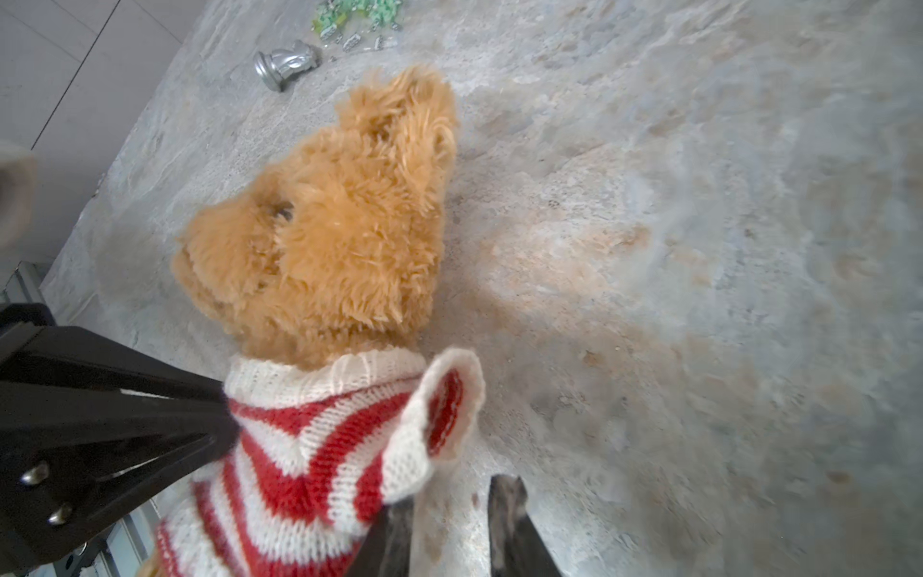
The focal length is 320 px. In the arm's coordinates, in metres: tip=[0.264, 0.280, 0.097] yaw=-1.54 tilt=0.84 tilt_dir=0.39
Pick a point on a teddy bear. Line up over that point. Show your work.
Teddy bear: pixel (305, 261)
Spot straight below the gripper: (500, 462)
Gap right in the image ≈ -0.054 m
Gap up in the image ≈ 0.076 m
Image right, in the arm's axes = (cos(yaw), sin(yaw)) = (cos(-1.54), sin(-1.54)) = (0.031, -1.000)
Image up, in the arm's axes = (-sin(yaw), cos(yaw)) = (1.000, 0.031)
Move = gap right × image right + gap up × image up = -0.054 × (0.031, -1.000) + 0.076 × (1.000, 0.031) = (0.074, 0.056) m
New position = tip + move = (0.264, 0.280) + (0.074, 0.056) = (0.338, 0.336) m
Distance to move = √(0.074² + 0.056²) = 0.093 m
Lined up already (within 0.02 m)? 0.093 ≥ 0.02, so no
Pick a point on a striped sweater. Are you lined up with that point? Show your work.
Striped sweater: pixel (351, 429)
Spot straight below the gripper: (500, 462)
Gap right in the image ≈ -0.023 m
Gap up in the image ≈ 0.017 m
Image right, in the arm's axes = (cos(yaw), sin(yaw)) = (cos(-1.54), sin(-1.54)) = (0.031, -1.000)
Image up, in the arm's axes = (-sin(yaw), cos(yaw)) = (1.000, 0.031)
Move = gap right × image right + gap up × image up = -0.023 × (0.031, -1.000) + 0.017 × (1.000, 0.031) = (0.016, 0.024) m
New position = tip + move = (0.264, 0.280) + (0.016, 0.024) = (0.280, 0.304) m
Distance to move = √(0.016² + 0.024²) = 0.029 m
Lined up (within 0.02 m)? 0.029 ≥ 0.02, so no
